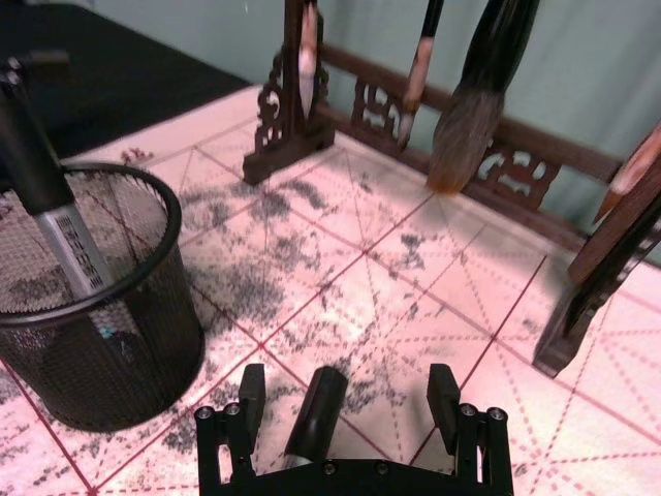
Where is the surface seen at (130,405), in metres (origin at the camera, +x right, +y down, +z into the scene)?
(-0.091, 0.072, 0.186)

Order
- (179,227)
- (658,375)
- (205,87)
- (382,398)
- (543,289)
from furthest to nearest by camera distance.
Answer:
(205,87) > (543,289) > (658,375) > (382,398) > (179,227)

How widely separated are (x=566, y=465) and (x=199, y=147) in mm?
356

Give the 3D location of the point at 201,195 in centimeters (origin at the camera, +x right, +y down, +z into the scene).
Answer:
(-10.1, -4.2, 32.4)

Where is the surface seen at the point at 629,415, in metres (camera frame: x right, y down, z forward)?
(0.163, 0.091, 0.219)

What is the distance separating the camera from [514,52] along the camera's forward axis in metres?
0.191

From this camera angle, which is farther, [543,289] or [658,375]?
[543,289]

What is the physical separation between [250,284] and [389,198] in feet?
0.464

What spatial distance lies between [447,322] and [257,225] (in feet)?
0.495

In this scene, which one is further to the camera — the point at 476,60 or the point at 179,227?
the point at 476,60

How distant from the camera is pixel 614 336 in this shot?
10.07 inches

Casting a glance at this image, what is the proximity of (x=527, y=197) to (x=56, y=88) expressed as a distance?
47.3 cm

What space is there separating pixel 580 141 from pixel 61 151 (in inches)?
16.85

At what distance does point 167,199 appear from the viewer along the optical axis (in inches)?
6.76

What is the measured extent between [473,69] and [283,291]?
0.543 ft

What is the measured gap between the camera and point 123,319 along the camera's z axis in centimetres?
15.2

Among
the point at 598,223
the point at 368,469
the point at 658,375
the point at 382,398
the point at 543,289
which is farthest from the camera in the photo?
the point at 598,223

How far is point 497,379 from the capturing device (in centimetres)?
22.8

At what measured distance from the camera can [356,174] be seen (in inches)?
14.16

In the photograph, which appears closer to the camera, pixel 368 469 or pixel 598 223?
pixel 368 469

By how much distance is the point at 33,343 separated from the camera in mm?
139

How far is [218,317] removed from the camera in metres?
0.244

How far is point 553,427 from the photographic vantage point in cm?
21.1
